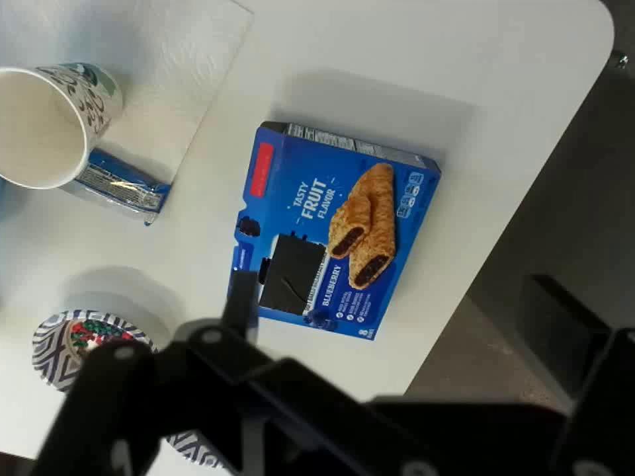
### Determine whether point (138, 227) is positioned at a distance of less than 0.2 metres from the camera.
No.

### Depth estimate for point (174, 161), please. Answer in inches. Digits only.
18.2

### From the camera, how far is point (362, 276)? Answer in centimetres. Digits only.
47.7

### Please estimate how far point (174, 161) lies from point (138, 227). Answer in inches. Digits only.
3.4

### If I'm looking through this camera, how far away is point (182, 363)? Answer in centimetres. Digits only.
11.1

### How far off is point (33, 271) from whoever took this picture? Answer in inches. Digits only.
20.6

